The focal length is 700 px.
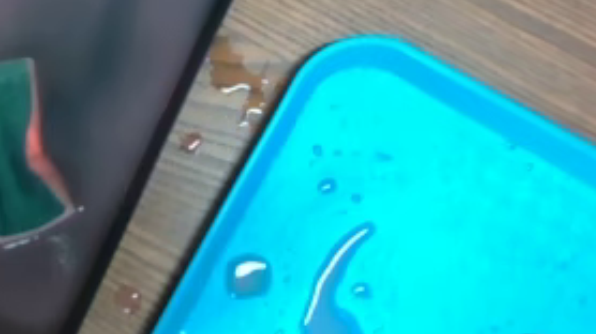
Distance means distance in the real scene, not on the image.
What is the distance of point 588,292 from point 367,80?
0.169m

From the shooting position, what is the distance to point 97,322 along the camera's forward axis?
371mm

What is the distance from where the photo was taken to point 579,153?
0.415 meters

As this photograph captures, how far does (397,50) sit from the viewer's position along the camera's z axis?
0.392 metres

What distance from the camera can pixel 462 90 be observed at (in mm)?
403

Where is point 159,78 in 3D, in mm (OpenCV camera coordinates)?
(-77, -49, 378)

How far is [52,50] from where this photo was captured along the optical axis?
0.366 meters

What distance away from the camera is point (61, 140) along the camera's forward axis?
0.366 m

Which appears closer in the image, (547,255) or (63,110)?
(63,110)

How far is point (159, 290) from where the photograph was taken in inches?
14.90

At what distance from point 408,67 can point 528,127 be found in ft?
0.240

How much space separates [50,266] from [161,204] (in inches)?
2.72

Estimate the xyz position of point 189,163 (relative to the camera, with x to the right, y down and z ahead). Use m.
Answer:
(-0.061, -0.002, 0.383)

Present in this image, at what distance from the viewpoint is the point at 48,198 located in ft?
1.113

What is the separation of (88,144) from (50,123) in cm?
2.4

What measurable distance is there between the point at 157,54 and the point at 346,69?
10.6 centimetres

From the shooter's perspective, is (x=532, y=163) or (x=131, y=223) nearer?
(x=131, y=223)

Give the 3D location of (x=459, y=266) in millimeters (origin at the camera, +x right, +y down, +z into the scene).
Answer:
(86, 54, 411)

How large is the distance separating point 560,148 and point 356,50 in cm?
12.5

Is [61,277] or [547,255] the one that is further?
[547,255]

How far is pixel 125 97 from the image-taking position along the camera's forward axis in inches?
14.72
